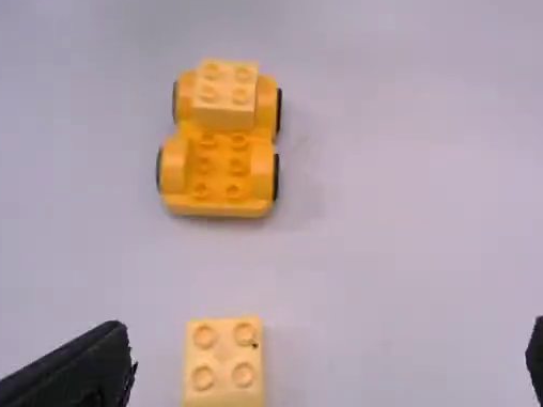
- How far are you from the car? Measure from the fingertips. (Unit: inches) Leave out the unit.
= 6.2
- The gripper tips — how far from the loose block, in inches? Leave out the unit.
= 3.7
